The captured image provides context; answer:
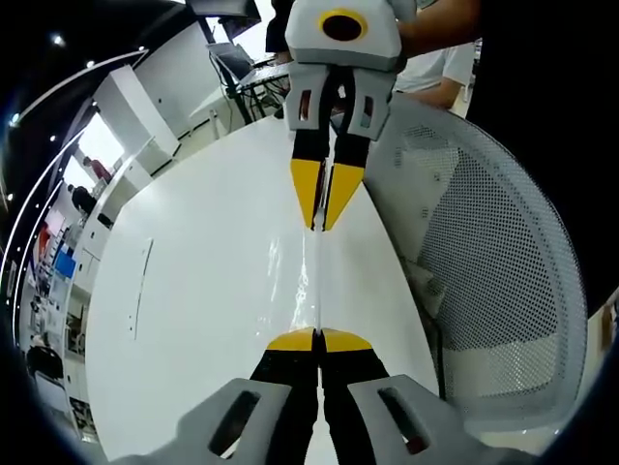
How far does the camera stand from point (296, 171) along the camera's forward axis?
157 millimetres

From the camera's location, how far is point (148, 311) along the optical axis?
33.5 centimetres

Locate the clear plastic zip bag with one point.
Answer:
(311, 281)

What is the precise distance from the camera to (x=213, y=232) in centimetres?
39.9

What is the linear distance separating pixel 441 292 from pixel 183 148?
4446 mm

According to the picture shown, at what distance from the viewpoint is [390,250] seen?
0.274 meters

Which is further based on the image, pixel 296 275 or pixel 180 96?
pixel 180 96

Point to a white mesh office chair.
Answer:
(484, 252)

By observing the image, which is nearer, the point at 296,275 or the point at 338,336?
the point at 338,336

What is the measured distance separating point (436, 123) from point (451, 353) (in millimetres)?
289

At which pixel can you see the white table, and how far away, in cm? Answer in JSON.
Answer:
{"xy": [193, 291], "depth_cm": 33.1}

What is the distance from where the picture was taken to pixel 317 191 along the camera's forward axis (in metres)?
0.161

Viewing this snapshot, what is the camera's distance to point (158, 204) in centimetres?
58.8

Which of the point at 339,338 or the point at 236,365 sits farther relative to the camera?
the point at 236,365

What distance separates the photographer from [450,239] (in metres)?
0.217

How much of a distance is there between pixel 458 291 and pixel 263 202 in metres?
0.369

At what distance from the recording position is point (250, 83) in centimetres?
59.1

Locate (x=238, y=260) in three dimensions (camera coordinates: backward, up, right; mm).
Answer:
(-340, -47, -134)

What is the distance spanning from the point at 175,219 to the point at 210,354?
0.399 m

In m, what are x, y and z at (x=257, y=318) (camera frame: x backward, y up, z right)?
(-0.272, -0.123, -0.083)
